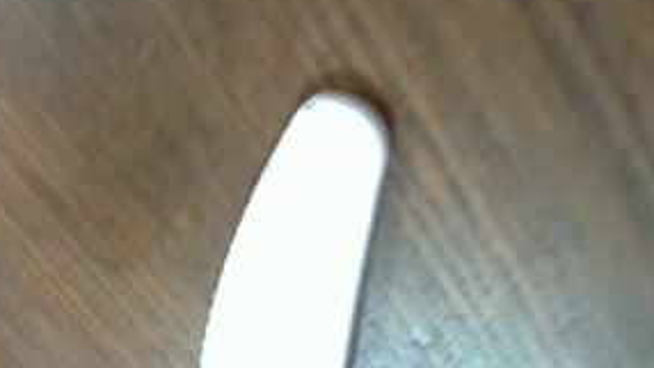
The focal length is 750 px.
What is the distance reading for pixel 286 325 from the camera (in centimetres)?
9.9

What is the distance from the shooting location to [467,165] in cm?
8.2

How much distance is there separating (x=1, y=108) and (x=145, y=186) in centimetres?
2.1

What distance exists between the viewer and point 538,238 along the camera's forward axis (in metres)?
0.08

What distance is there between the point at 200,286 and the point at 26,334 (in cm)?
3.4

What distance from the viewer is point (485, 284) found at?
8.9 centimetres

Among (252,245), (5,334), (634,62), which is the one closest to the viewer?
(634,62)

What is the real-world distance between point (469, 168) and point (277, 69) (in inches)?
0.94

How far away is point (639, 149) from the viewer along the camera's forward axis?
76 mm

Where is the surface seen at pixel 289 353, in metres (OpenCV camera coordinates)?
(-0.005, 0.023, 0.100)

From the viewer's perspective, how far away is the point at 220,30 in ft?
0.27

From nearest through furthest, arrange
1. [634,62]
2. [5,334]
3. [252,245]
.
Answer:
[634,62], [252,245], [5,334]

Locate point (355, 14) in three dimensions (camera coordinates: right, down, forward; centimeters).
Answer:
(0.3, -1.7, 7.8)

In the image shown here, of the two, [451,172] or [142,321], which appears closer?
[451,172]

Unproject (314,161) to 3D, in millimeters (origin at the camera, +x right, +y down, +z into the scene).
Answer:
(-1, -3, 86)

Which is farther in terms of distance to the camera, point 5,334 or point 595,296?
point 5,334

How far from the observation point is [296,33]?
81 mm

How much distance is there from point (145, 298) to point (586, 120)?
64 millimetres

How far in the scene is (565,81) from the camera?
0.245ft

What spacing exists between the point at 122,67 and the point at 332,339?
0.140 ft

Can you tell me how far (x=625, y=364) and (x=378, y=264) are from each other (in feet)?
0.11

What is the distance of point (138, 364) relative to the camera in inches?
4.43
